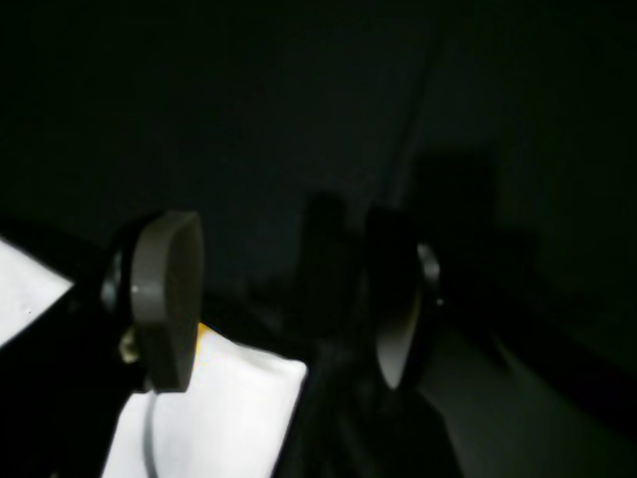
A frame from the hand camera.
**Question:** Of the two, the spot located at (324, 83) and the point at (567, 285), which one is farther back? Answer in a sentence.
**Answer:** Comparing the spot located at (324, 83) with the point at (567, 285), the object at greater depth is the spot located at (324, 83).

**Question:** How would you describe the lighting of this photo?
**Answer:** Very dark and dim

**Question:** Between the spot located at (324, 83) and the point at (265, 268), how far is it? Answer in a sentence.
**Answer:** A string stretched from the point at (265, 268) to the spot located at (324, 83) would measure 12.4 centimetres.

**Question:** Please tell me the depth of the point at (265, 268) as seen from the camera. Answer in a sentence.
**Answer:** From the look of it, the point at (265, 268) is 24.7 centimetres from the camera.

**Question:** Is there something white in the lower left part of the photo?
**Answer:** Yes, there is a white, cloth-like item at the lower left.

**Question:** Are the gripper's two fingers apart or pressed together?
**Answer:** Apart, with the gripper open

